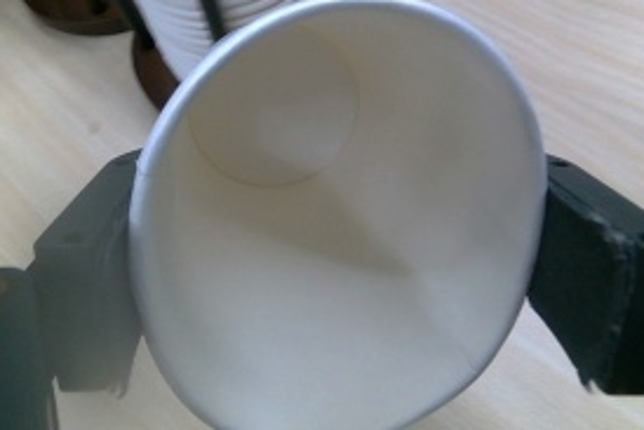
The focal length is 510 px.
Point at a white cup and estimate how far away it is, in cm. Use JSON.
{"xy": [339, 189], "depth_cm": 14.2}
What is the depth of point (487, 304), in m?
0.091
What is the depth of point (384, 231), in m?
0.120
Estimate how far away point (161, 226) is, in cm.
8.5
